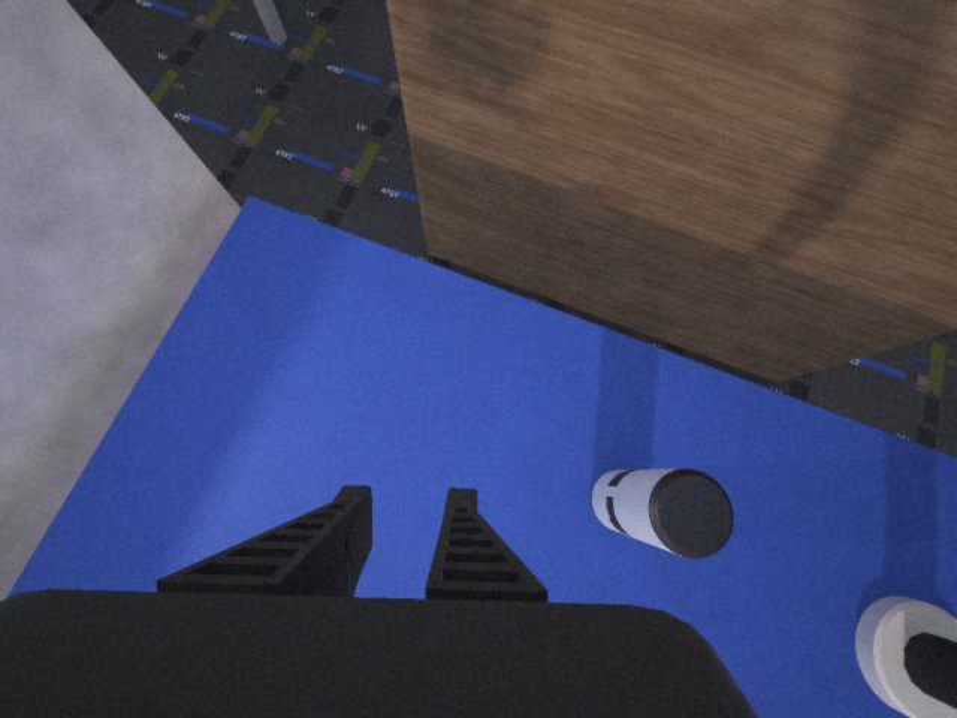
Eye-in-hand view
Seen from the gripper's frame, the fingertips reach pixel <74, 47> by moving 27.1 centimetres to the left, 24.1 centimetres up and 21.8 centimetres forward.
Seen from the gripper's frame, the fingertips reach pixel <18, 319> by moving 34.3 centimetres to the left, 4.6 centimetres up and 21.8 centimetres forward.
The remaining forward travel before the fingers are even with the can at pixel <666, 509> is 12.6 centimetres.
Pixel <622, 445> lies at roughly 41.0 centimetres from the camera.
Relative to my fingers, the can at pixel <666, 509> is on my right.
